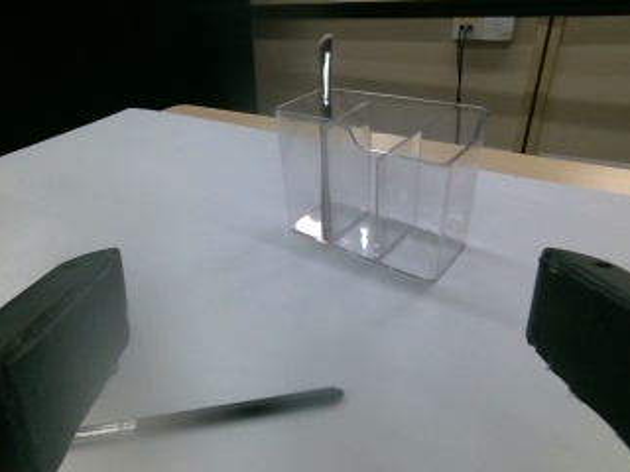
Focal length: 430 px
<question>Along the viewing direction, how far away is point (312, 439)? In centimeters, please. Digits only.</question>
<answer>19.8</answer>
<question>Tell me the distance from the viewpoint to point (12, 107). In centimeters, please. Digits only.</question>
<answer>87.4</answer>
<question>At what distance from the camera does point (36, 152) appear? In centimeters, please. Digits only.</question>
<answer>54.9</answer>
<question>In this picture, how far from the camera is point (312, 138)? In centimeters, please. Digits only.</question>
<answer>28.6</answer>
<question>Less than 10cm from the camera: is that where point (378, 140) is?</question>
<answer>Nope</answer>
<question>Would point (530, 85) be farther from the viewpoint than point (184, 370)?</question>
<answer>Yep</answer>
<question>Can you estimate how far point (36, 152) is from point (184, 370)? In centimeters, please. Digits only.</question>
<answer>47.4</answer>
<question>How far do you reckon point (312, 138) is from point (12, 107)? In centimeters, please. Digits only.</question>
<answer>90.1</answer>
